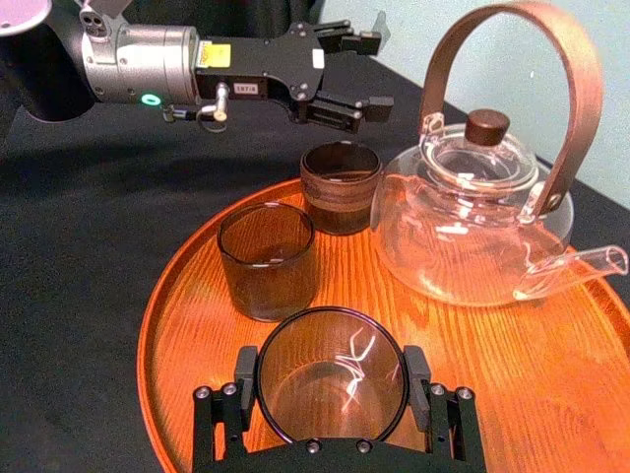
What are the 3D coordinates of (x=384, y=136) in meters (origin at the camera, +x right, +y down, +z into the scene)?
(0.087, -0.137, 0.502)

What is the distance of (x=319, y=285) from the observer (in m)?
0.304

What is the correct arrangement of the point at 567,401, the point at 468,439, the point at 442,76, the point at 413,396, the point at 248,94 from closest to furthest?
1. the point at 468,439
2. the point at 413,396
3. the point at 567,401
4. the point at 442,76
5. the point at 248,94

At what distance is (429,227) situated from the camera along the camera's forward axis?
26.0 cm

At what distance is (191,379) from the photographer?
0.796 feet

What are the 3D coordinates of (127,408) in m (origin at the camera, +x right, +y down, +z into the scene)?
(-0.116, 0.102, 0.235)

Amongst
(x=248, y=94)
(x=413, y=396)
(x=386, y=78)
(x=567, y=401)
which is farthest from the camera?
(x=386, y=78)

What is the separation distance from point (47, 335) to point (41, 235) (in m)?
0.130

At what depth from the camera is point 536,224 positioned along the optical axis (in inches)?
9.41

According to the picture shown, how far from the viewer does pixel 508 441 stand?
0.697 ft

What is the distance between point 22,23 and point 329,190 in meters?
0.235

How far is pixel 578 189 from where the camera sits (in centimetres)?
40.3

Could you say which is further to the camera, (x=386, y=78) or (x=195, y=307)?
(x=386, y=78)

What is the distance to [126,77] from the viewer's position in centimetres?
28.1

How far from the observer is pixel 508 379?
0.789 ft

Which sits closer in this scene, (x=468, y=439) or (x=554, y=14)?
(x=468, y=439)

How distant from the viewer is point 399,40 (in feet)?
2.204

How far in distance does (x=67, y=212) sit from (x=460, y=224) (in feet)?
1.217

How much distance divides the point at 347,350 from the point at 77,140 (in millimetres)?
488

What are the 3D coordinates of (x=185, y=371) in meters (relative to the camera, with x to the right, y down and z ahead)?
(-0.084, 0.083, 0.247)

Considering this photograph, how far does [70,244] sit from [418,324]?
1.020 ft

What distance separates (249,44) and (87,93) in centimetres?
13.1

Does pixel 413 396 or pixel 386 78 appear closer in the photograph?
pixel 413 396
